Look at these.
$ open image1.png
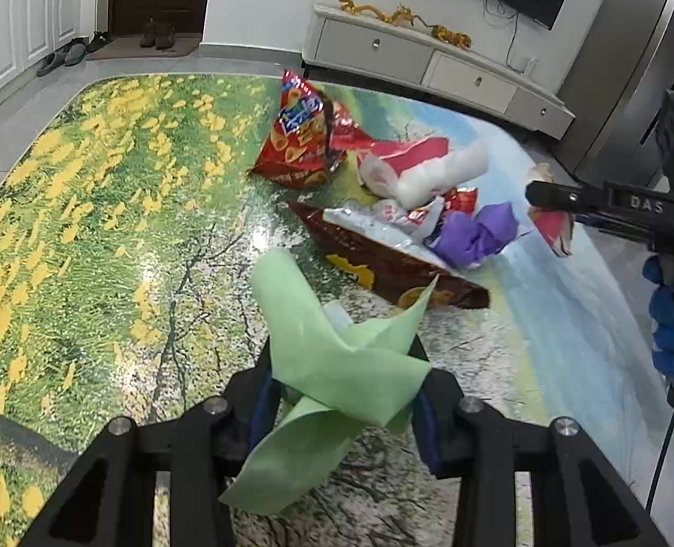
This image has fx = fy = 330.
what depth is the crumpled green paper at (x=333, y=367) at 9.0 centimetres.
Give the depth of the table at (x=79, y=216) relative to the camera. 16.2 centimetres.
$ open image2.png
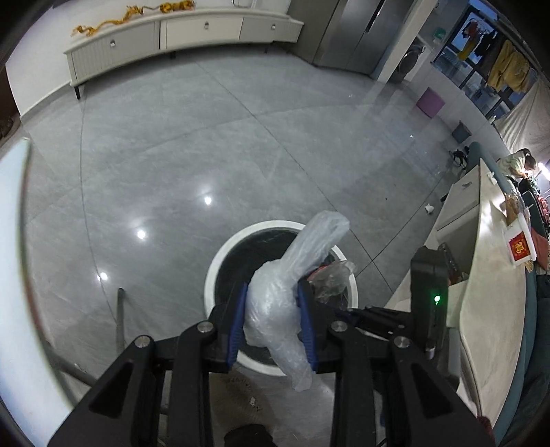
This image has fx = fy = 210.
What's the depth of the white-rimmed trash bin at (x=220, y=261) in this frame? 30.1 centimetres.
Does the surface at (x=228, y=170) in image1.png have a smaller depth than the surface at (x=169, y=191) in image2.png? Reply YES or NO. YES.
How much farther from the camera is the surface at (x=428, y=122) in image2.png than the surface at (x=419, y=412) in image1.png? 171.9 centimetres.
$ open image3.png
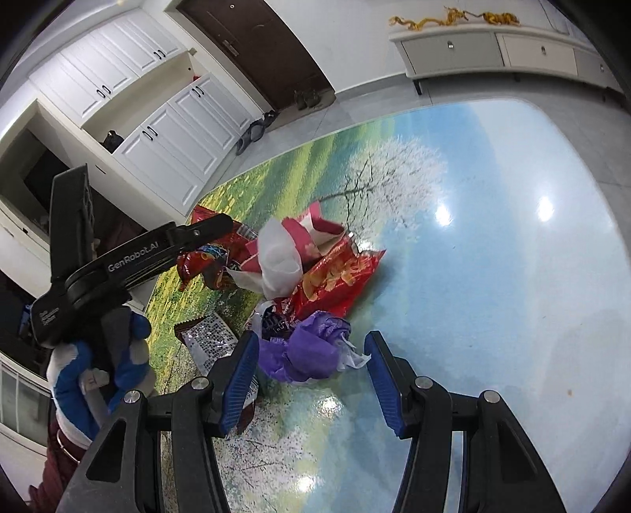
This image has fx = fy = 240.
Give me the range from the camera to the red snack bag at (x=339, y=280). 14.2 centimetres.
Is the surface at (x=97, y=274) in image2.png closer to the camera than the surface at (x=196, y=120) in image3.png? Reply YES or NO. YES.
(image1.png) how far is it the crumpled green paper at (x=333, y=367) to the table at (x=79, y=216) 18.8 centimetres.
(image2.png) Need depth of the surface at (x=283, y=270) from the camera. 11.6 centimetres.
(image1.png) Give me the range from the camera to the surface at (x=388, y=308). 17.9 centimetres.
